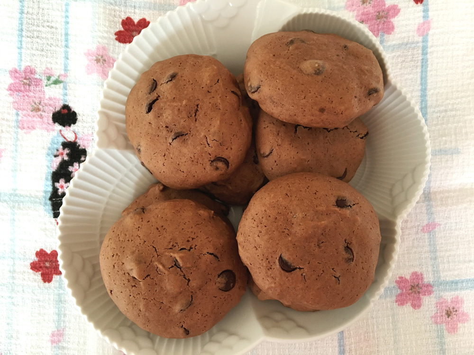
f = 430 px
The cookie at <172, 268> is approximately 0.063 m in width.
